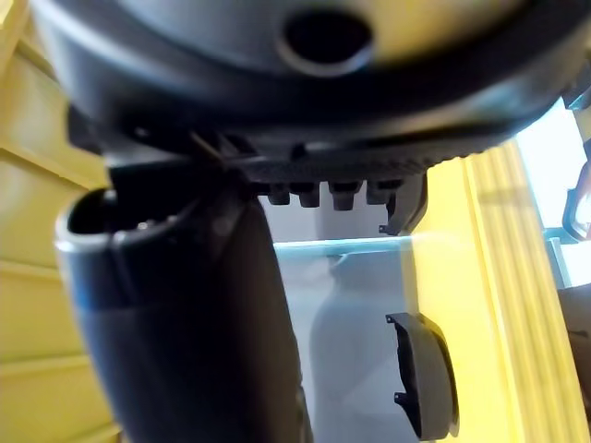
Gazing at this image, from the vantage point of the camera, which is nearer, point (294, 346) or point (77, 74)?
point (77, 74)

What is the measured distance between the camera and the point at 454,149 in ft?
0.21

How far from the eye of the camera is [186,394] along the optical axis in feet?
0.18

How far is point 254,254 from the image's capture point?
0.210ft

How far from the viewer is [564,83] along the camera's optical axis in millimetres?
57

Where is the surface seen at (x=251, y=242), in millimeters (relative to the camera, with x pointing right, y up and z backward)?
(-11, -4, -63)

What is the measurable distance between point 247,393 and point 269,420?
1.3cm

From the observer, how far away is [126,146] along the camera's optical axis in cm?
5.7

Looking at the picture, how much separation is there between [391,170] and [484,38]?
3.0 centimetres

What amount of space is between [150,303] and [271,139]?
0.04 metres

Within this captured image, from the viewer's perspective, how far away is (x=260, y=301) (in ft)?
0.22

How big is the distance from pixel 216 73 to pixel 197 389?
0.198ft

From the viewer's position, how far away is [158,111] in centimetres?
5.2

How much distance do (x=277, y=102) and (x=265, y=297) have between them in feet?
0.14

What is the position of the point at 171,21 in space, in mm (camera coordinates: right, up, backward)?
(-21, 32, -44)

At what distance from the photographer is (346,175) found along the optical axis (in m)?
0.07

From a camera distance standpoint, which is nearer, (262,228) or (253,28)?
(253,28)

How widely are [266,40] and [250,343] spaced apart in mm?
60

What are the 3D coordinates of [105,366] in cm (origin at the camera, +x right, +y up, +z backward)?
(-3.8, -2.8, -5.4)

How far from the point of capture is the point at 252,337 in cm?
6.3
